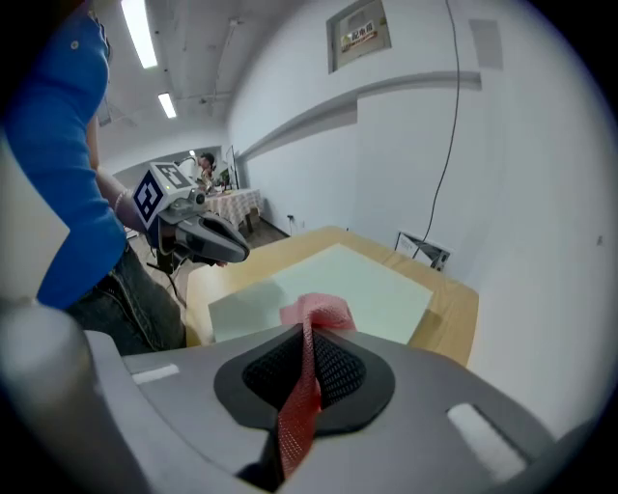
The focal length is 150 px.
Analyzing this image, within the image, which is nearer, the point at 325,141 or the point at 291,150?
the point at 325,141

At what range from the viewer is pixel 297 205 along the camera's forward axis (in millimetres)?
1740

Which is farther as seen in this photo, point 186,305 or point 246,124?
point 246,124

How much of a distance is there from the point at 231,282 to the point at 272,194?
2.17 meters

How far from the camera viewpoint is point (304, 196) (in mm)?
1570

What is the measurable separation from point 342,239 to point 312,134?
1.21m

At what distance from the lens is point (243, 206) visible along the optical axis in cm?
203.9

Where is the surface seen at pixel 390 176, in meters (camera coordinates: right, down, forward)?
(0.445, -0.407, 0.679)

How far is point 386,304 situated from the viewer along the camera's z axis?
208 millimetres

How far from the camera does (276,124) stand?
51.75 inches

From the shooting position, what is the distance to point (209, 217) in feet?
0.69

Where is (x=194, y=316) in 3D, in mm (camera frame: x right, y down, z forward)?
(-243, 141, 249)

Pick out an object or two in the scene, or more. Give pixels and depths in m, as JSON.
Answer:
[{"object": "slab", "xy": [363, 285], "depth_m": 0.249}, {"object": "cloth", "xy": [316, 312], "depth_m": 0.107}]

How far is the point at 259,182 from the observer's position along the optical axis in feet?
8.52

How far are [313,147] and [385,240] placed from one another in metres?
1.07

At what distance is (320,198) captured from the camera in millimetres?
1371

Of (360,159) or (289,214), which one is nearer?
(360,159)

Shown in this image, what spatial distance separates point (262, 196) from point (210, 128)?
3.32 m
